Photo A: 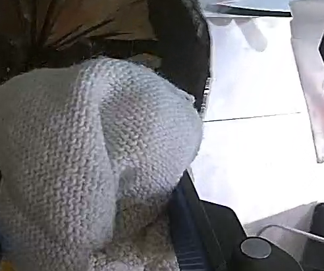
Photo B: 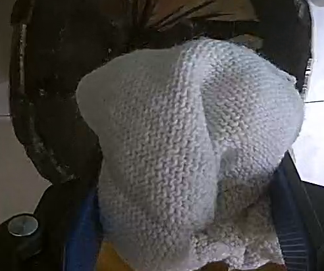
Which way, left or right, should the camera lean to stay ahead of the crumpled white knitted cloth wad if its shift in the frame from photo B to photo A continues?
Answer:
Left
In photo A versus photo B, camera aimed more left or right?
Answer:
Right
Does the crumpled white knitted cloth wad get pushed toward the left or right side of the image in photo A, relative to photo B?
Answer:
Left
